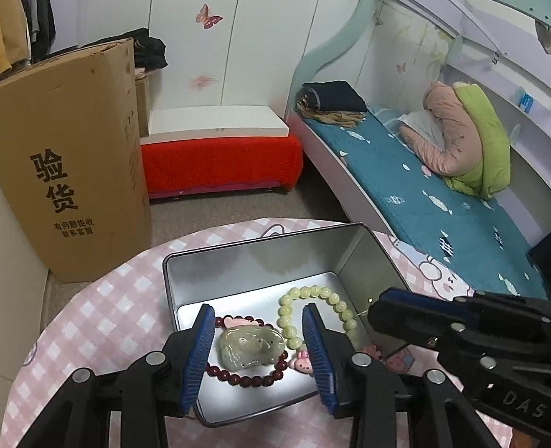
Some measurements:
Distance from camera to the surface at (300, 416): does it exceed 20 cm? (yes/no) No
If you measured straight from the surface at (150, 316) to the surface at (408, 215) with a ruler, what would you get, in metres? Roughly 0.898 m
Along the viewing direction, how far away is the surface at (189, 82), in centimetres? Roughly 114.5 cm
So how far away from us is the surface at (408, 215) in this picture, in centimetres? Roughly 85.0 cm
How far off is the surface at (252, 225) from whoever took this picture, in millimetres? Roughly 257 mm
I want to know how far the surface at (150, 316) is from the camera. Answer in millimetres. Roughly 173 mm
